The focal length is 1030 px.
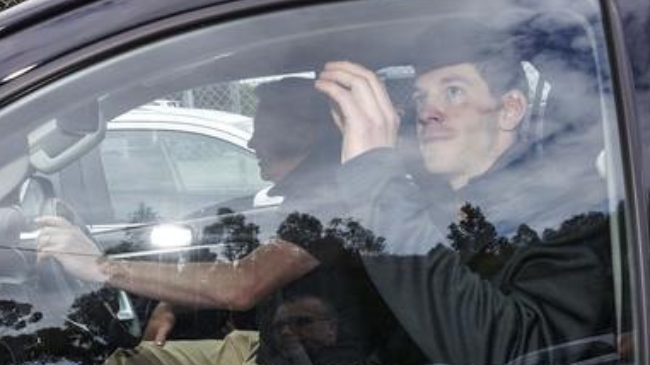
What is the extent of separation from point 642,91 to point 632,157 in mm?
100

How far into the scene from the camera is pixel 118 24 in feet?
4.13

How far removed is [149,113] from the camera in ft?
5.44

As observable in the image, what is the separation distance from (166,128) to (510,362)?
2.99 ft

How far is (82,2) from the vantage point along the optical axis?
1.28 m

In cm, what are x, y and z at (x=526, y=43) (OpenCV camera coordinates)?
(31, -21, 157)

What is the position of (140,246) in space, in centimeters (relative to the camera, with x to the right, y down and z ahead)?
(-26, 9, 143)

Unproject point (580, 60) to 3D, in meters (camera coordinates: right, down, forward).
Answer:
(0.39, -0.18, 1.57)

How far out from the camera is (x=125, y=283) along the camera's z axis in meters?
1.43

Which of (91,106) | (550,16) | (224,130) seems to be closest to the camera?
(91,106)

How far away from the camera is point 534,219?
155 centimetres

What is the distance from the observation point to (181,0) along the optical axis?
51.2 inches

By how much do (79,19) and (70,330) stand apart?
41cm

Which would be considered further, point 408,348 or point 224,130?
point 224,130

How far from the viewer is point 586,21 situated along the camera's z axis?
1558mm

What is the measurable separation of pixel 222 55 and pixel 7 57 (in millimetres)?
290

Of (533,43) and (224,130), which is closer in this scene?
(533,43)

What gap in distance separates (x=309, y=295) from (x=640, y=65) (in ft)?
1.94

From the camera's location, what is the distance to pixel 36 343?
1.32m

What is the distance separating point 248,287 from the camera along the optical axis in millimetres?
1452

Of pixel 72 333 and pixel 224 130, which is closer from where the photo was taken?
pixel 72 333

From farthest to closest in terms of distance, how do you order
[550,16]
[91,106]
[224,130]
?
1. [224,130]
2. [550,16]
3. [91,106]

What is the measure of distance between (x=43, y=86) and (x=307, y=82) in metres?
0.42
